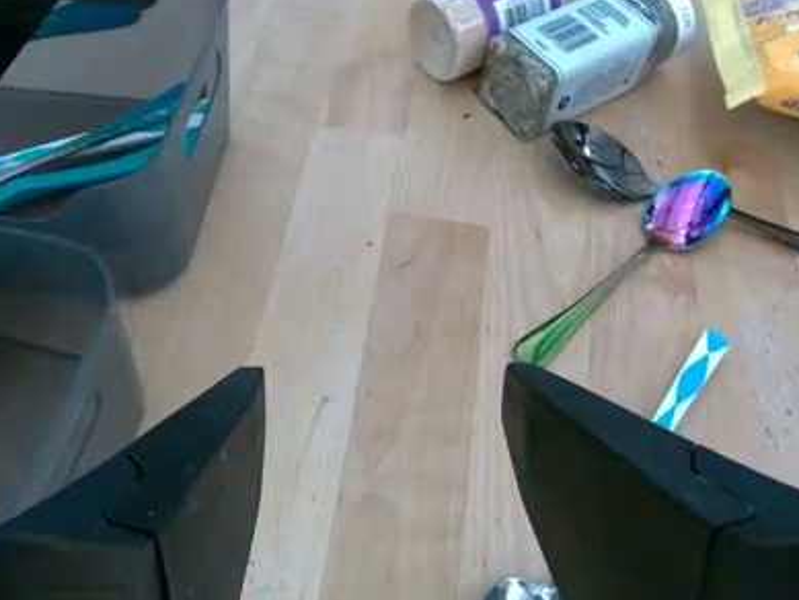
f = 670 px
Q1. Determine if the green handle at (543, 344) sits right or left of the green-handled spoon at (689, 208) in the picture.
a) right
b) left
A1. b) left

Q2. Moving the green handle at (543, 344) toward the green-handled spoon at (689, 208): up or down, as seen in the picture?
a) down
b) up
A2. b) up

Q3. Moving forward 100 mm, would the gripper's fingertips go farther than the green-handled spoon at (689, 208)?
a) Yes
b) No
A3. b) No

